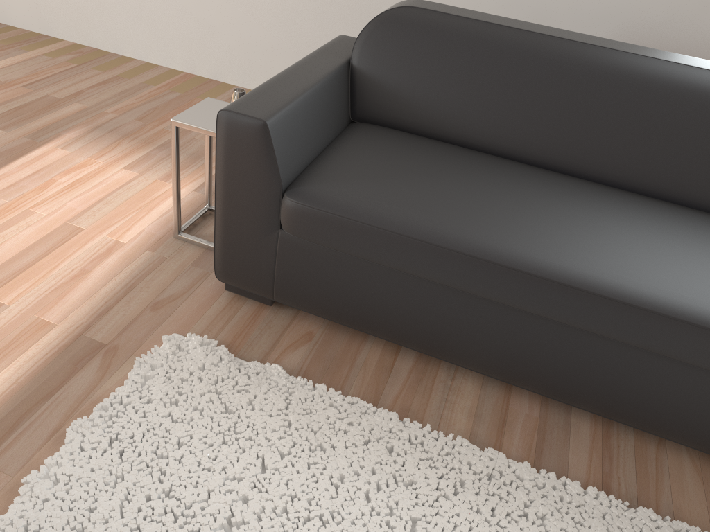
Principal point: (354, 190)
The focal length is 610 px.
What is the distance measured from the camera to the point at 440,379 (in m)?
1.78

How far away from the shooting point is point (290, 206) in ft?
5.49

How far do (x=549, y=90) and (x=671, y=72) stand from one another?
0.37 metres

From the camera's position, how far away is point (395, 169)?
1.84 meters

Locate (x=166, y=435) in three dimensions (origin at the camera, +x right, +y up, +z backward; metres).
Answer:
(-0.45, -0.59, -1.47)

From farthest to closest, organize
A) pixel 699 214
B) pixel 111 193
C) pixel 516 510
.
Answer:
pixel 111 193
pixel 699 214
pixel 516 510

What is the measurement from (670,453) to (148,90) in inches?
112

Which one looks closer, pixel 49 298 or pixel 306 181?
pixel 306 181

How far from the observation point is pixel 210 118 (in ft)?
6.57

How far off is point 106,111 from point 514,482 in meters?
2.47

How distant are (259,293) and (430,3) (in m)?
1.18

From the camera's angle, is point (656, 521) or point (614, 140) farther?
point (614, 140)

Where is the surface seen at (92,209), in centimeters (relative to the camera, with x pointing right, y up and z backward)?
(-98, -7, -228)

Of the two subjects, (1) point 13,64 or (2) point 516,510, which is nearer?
(2) point 516,510

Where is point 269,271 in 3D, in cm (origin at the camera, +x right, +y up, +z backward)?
(-26, -24, -183)

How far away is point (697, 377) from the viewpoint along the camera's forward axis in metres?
1.50

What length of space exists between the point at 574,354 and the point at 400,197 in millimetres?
615

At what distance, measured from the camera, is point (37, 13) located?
3.77 metres

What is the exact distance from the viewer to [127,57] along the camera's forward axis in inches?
145

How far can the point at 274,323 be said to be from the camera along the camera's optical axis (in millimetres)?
1888

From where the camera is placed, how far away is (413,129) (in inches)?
81.5

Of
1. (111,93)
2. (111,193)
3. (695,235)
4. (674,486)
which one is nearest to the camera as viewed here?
(674,486)

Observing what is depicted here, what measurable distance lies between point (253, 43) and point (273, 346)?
6.64 ft
